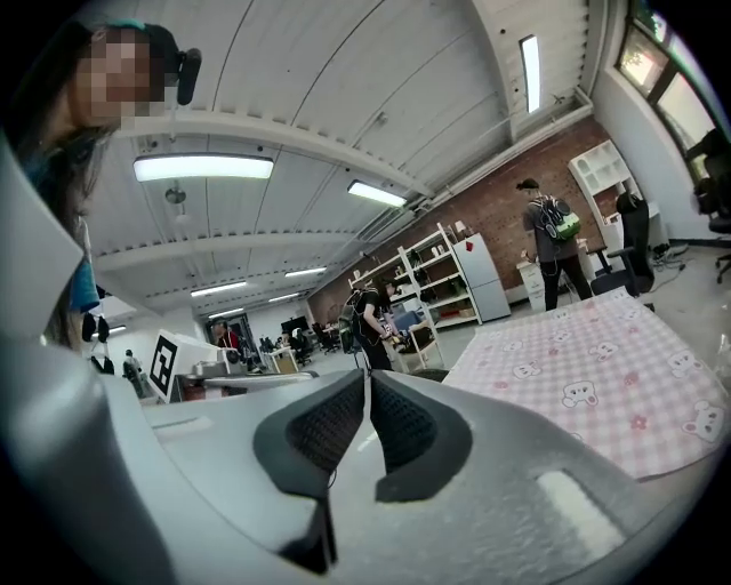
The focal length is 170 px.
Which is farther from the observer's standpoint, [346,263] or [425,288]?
[346,263]

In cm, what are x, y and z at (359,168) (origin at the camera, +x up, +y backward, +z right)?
(160.0, -209.0, -11.9)

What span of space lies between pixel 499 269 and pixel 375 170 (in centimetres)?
275.7

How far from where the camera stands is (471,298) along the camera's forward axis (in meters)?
2.690

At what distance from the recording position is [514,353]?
0.467m

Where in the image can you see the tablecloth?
[595, 366]

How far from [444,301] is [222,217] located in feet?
12.574

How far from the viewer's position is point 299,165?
5.519ft

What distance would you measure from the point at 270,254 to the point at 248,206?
154.7cm

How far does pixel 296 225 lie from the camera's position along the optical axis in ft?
9.344

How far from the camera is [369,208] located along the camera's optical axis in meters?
3.216

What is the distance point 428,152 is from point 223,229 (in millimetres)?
3243

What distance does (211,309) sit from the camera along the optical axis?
386.2cm

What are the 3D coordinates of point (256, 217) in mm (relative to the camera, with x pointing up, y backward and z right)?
(1008, -2196, -1645)

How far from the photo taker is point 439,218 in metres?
3.390

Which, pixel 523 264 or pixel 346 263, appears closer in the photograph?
pixel 523 264

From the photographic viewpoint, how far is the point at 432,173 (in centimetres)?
266.8
